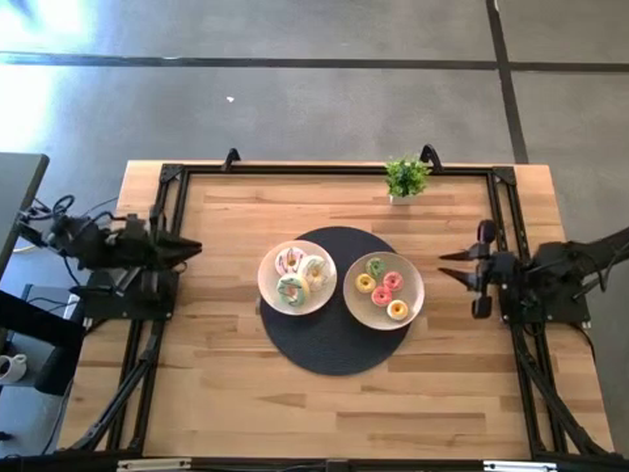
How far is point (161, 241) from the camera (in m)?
0.79
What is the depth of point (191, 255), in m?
0.79
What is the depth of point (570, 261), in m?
0.71
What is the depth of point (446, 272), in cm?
80.7
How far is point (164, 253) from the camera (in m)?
0.76
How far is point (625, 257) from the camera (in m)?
0.87
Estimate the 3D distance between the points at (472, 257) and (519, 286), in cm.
10.3
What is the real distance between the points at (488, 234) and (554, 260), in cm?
12.7
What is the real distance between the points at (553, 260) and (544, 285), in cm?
8.9
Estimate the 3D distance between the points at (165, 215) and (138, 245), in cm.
13.7
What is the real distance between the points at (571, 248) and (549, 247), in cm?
3.9
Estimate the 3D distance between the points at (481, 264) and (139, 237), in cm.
62.9
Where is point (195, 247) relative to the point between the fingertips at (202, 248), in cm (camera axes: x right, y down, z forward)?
-1.3, -0.2, 0.0
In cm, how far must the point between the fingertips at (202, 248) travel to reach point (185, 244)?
3.2
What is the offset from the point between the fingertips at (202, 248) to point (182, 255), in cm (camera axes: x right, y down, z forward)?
-2.9, 1.1, -2.3
